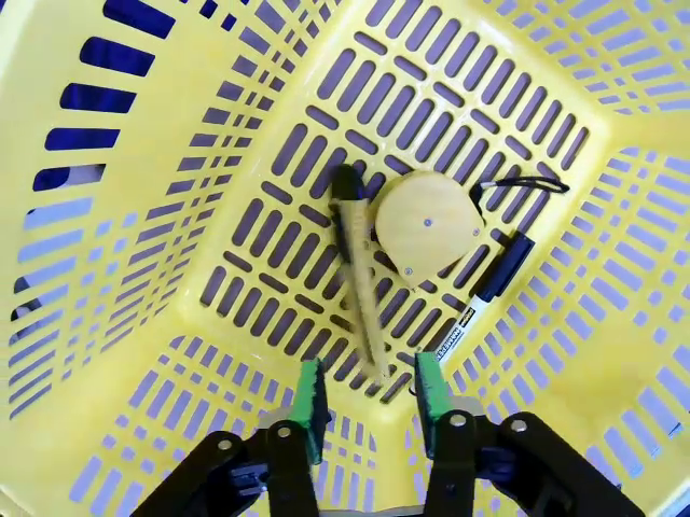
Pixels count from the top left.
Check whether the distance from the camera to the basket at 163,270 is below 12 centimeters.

no

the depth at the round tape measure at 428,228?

21.7 centimeters

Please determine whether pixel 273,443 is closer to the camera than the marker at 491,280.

yes

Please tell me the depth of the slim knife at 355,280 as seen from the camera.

24.1 centimeters

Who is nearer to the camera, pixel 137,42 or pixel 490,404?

pixel 137,42

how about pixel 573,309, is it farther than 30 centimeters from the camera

no

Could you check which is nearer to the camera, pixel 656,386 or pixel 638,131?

pixel 656,386

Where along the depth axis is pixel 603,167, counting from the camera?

21.1 centimeters

